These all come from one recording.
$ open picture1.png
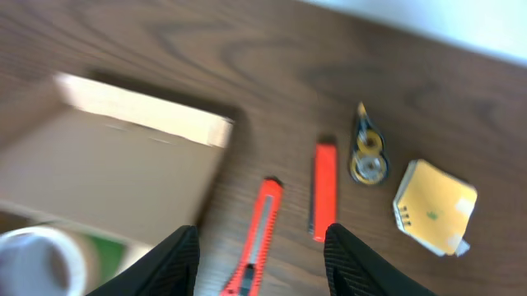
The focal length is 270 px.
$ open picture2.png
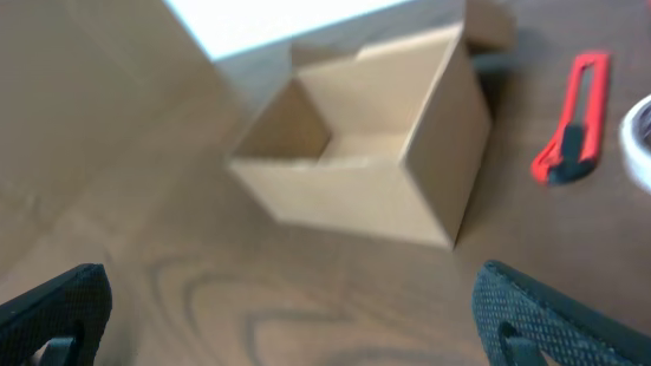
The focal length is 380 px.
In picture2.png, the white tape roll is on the right.
